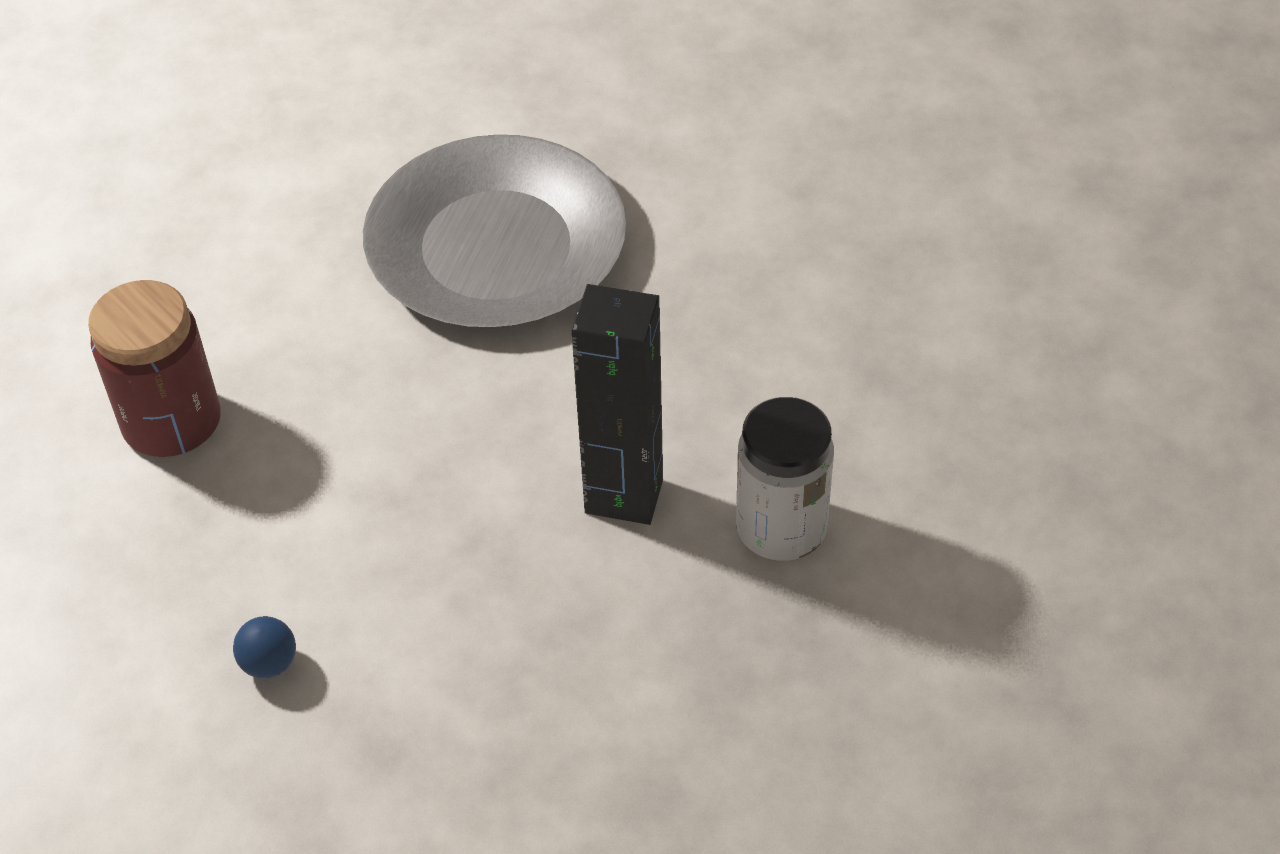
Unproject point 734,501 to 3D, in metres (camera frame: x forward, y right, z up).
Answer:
(1.389, 0.063, -0.050)

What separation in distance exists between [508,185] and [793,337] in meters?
0.257

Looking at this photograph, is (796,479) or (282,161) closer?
(796,479)

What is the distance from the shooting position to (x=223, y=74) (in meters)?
1.657

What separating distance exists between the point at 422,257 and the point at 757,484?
1.195 ft

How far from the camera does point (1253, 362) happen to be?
4.769 ft

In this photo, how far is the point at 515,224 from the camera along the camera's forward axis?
1544mm

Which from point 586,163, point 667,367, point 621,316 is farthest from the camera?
point 586,163

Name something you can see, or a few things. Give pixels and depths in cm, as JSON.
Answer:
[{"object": "ball", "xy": [264, 647], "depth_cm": 128.4}, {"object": "jar", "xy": [784, 478], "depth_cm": 128.8}]

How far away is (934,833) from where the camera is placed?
123.7 cm

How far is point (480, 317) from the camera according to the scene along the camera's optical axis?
1471mm

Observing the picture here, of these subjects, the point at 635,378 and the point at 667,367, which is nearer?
the point at 635,378

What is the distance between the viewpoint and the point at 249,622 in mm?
1297

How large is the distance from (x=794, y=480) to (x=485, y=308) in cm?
31.0

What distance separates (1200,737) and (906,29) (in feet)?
2.172

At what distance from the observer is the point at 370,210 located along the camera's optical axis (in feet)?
5.025

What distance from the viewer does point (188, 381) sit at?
137.3 cm

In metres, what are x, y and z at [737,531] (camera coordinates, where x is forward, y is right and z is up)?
(1.366, 0.064, -0.069)
